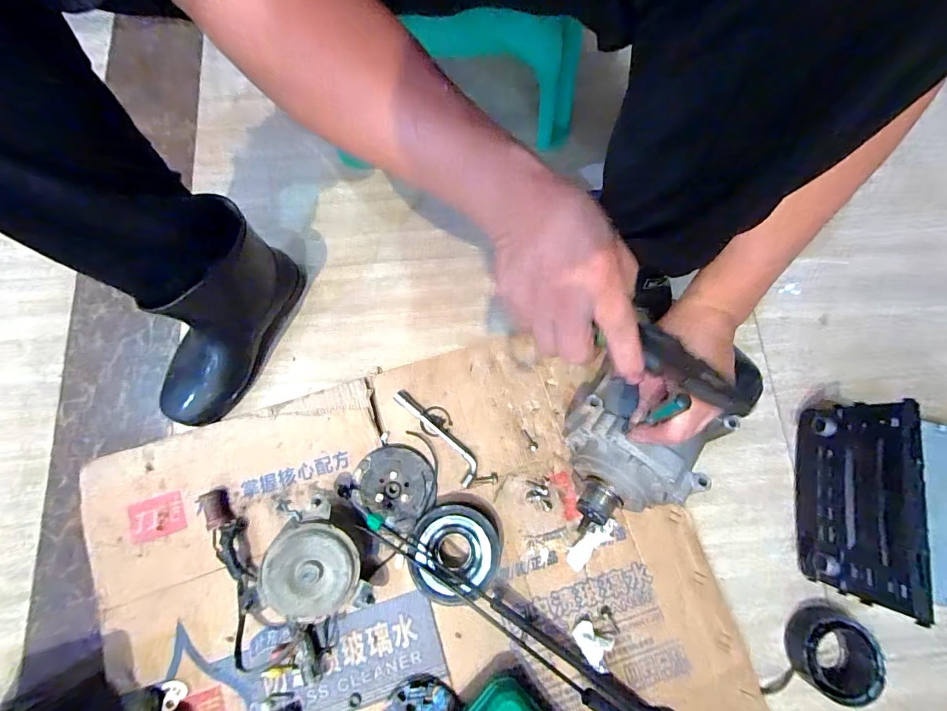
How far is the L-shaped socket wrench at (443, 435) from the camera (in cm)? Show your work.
Opposite edges: (401, 389), (473, 482)
True span parallel to the image plane ≈ 14.7 cm
Span in pixels = √((473 - 401)² + (482 - 389)²) = 118 px
Focal length ≈ 400 px
Depth = focal length × true span / span in pixels = 400 × 14.7 / 118 = 49.8 cm
